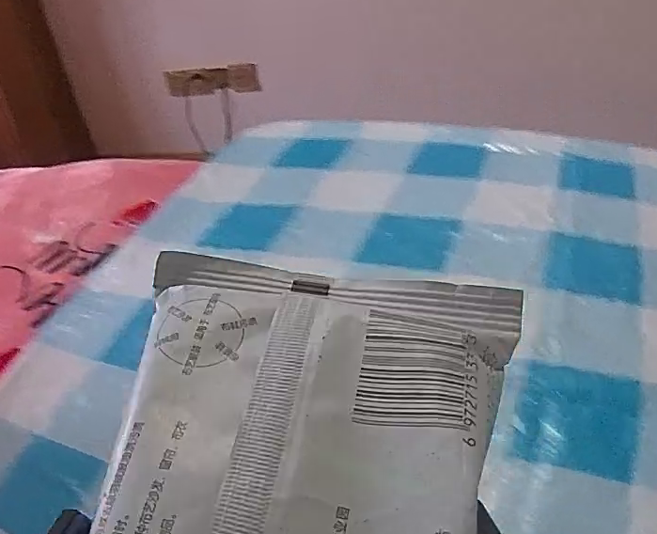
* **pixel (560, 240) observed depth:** 32.5 centimeters
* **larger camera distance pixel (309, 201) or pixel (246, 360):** Pixel (309, 201)
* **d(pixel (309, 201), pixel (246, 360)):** 29.5 centimeters
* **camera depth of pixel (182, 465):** 9.7 centimeters
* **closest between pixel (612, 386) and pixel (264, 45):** Pixel (612, 386)
